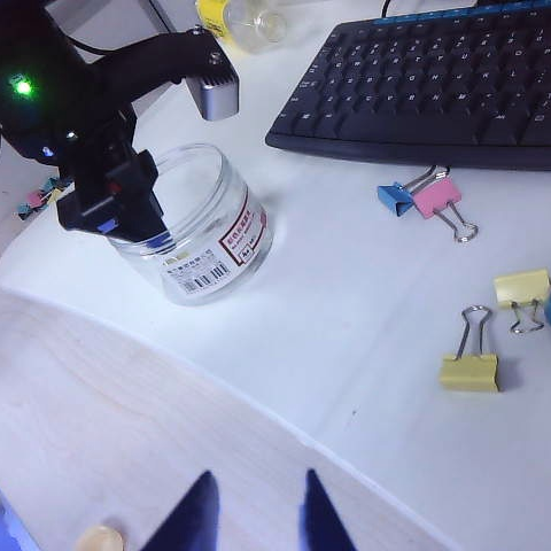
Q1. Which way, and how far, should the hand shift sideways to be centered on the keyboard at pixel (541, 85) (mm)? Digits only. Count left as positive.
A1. -143

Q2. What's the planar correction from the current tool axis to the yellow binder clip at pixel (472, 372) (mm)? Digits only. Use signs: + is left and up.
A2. [-81, -84]

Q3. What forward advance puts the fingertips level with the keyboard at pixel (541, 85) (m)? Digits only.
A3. 0.275

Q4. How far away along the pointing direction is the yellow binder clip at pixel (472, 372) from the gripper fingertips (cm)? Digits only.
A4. 12.2

